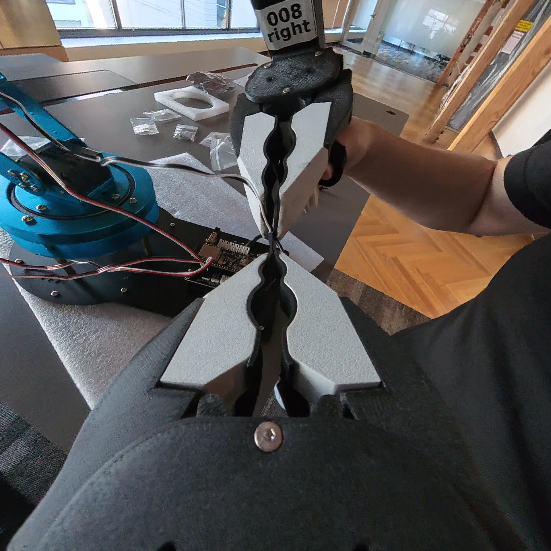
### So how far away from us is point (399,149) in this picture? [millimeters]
around 264 millimeters

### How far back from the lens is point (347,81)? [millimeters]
around 162 millimeters

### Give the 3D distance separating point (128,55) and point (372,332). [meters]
around 4.534 meters

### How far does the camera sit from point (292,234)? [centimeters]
around 33.6 centimeters

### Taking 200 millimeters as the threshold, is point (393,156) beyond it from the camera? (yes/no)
yes

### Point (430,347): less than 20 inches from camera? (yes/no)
yes

